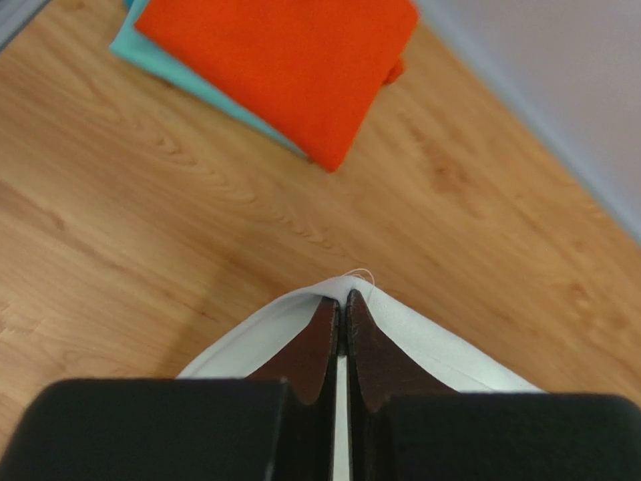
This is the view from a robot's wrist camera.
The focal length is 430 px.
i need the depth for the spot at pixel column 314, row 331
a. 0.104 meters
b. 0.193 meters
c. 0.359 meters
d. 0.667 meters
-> a
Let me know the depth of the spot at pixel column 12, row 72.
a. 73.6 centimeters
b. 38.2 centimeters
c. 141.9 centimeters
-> b
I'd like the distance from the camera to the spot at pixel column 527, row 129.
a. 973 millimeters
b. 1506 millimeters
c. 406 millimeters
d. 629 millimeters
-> d
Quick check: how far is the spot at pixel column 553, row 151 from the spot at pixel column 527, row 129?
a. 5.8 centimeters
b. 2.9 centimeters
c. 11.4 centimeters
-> a
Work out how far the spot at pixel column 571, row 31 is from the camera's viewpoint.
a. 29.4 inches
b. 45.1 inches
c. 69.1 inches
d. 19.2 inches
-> d
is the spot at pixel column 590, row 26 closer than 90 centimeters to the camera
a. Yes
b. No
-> a
